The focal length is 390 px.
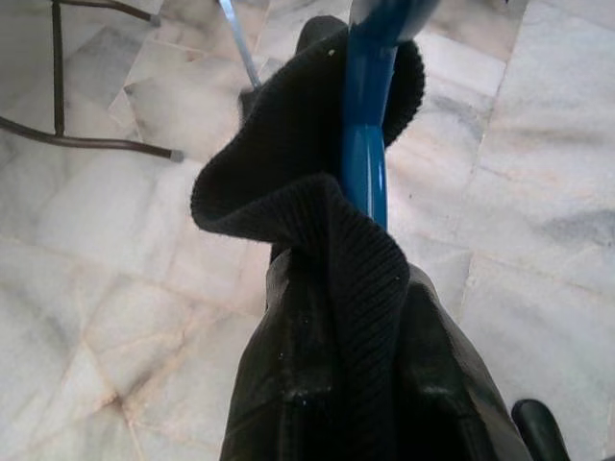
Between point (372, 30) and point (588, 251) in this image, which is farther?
point (588, 251)

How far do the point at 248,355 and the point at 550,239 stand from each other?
2.626 feet

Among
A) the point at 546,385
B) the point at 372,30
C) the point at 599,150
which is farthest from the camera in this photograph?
the point at 599,150

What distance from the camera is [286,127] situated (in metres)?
0.09

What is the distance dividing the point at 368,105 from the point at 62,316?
2.750 ft

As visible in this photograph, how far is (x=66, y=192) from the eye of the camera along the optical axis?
0.84m

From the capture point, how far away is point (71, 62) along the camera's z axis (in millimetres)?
960

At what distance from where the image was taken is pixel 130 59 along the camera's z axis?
95.0cm

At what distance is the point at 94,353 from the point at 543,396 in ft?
2.55

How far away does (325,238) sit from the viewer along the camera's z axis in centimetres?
7.5

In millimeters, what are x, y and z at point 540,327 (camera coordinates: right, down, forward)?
(396, 167, 664)

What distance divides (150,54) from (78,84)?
0.19 metres

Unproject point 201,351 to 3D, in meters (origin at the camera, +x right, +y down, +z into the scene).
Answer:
(-0.193, 0.215, 0.690)

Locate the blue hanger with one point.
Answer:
[370, 114]

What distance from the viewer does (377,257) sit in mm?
61

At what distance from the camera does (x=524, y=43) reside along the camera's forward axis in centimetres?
89.3

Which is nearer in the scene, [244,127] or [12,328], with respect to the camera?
[244,127]

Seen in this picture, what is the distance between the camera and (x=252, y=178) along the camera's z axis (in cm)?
9.2
